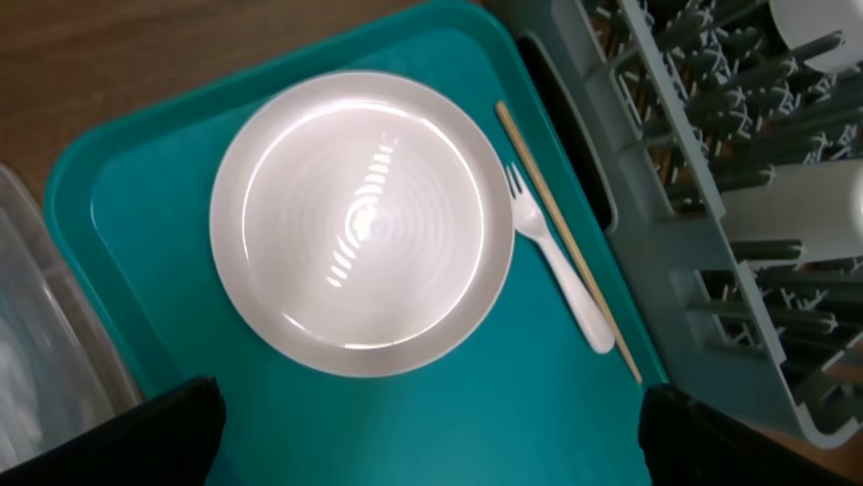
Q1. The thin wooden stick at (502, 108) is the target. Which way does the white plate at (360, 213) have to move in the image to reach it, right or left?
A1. right

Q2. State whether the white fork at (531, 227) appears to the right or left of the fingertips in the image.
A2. right

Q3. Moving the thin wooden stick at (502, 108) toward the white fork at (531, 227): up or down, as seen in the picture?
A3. down

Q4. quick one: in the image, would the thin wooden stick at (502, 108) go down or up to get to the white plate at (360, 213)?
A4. down

